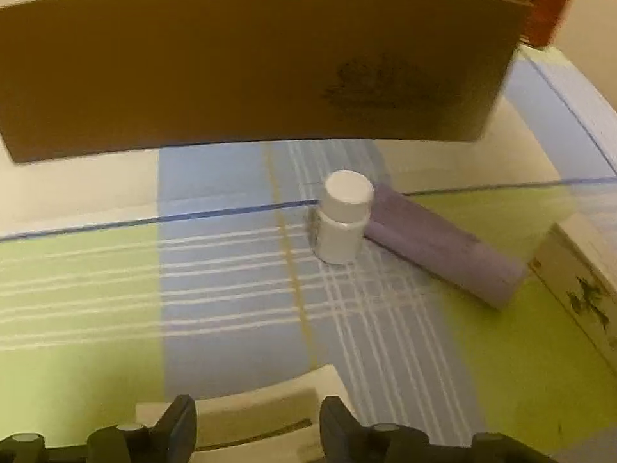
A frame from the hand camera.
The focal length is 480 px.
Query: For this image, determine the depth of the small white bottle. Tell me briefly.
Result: Around 226 mm.
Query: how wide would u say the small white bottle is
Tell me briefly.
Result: Somewhere near 26 mm.
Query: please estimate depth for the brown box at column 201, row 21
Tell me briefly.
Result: Maybe 225 mm.
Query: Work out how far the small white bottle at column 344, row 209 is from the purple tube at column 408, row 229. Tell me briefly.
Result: That's roughly 52 mm.
